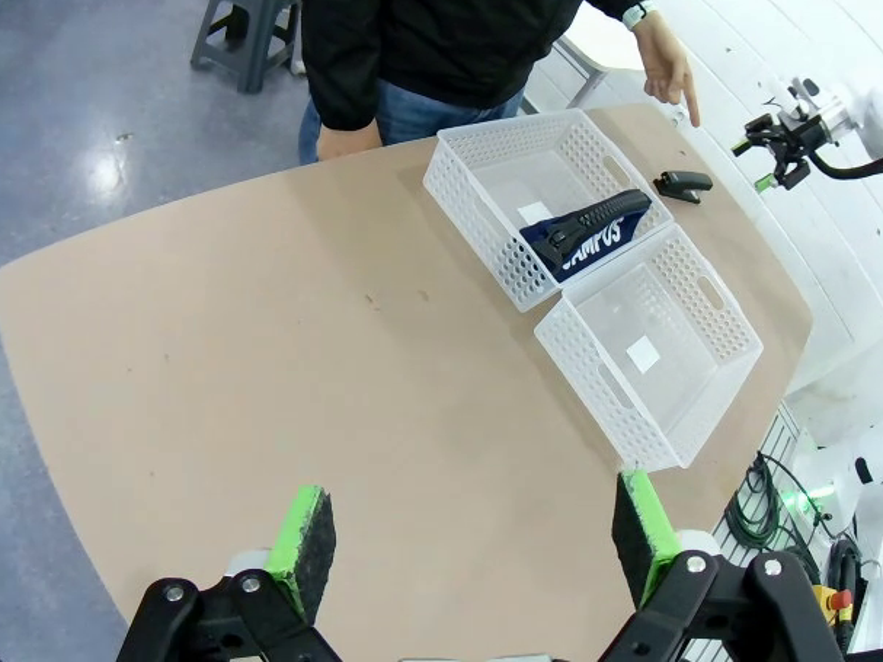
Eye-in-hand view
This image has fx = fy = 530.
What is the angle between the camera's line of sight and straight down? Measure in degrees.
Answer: 37
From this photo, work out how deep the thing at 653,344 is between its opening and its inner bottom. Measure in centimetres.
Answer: 7.2
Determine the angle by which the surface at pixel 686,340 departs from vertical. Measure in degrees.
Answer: 88
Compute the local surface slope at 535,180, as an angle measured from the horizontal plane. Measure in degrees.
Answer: 1
